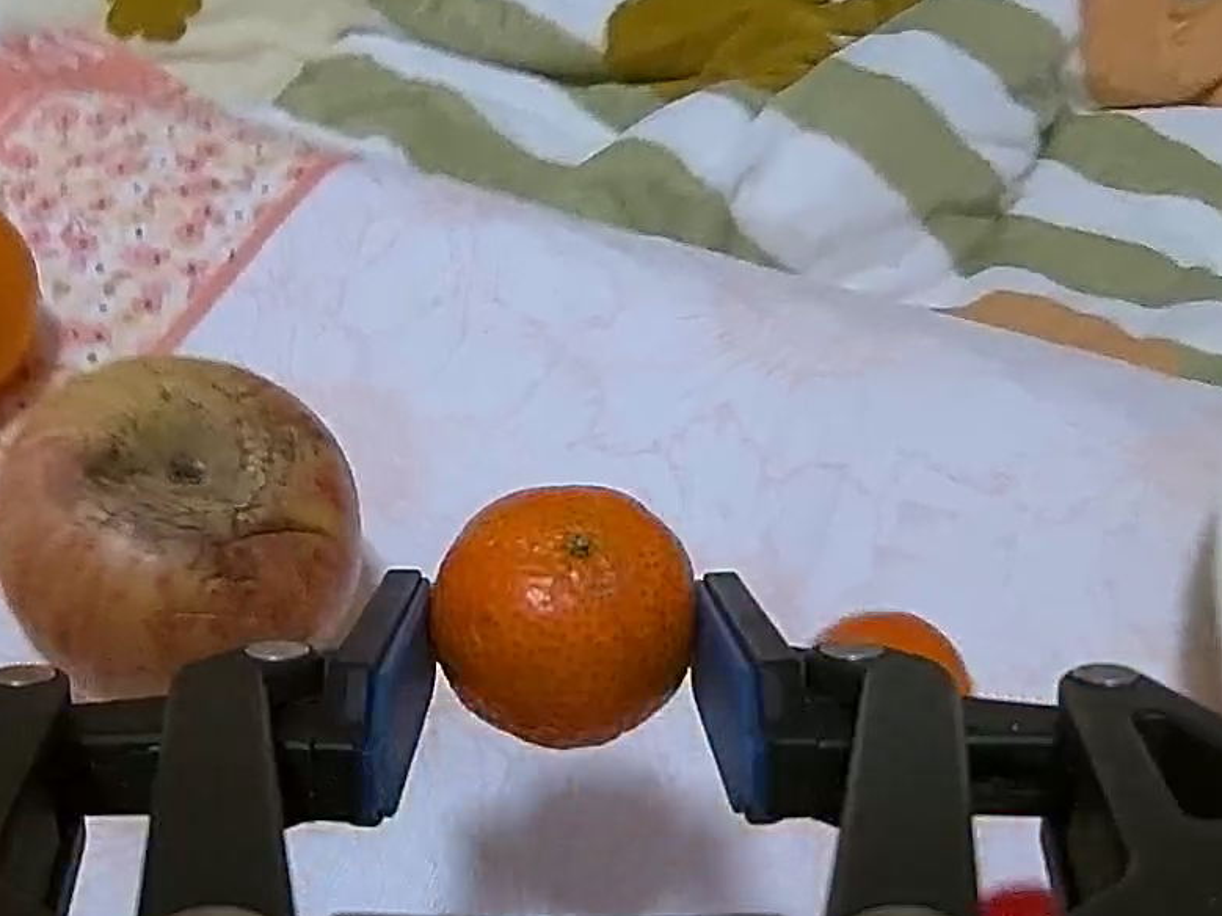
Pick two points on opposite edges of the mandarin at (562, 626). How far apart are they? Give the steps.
Real size ≈ 3.1 cm
Endpoints: (562, 487), (562, 747)
Apparent size = 747 − 487 = 260 px
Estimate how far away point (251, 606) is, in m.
0.187
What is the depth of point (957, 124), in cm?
63.1
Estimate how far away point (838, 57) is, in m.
0.649
